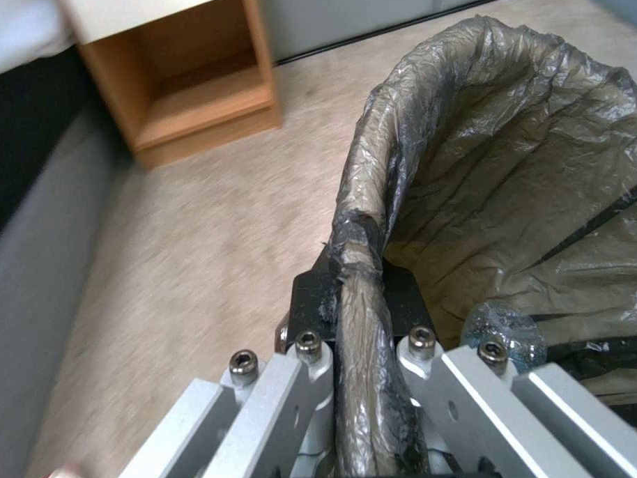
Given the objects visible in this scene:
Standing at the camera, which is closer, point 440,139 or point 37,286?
point 440,139

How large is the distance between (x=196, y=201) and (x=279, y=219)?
21.9 centimetres

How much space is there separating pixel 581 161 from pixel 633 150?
0.066 ft

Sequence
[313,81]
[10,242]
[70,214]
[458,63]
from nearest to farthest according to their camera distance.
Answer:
[458,63], [10,242], [70,214], [313,81]

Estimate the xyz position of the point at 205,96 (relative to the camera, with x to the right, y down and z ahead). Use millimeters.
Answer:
(-306, -291, 932)

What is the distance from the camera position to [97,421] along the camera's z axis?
1.746 ft

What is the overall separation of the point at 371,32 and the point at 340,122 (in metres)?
0.380

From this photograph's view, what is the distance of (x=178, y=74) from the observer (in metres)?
1.041

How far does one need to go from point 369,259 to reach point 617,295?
0.541ft

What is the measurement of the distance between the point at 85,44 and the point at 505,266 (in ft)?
2.765

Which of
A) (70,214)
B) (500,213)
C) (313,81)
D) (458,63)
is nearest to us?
(458,63)

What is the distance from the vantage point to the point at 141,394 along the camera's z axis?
0.544 meters

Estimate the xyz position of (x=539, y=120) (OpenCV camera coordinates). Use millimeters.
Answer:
(115, -46, 176)

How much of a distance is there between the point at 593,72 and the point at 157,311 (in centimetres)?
65.5

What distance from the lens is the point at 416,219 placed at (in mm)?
204

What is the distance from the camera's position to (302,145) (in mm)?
827

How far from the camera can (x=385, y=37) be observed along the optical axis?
3.481 feet

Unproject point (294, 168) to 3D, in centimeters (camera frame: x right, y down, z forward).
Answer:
(-5.4, -12.1, 78.3)

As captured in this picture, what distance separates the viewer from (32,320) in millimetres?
560

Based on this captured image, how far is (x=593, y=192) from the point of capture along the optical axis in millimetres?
180

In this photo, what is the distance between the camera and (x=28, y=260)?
565 millimetres

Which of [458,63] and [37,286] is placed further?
[37,286]
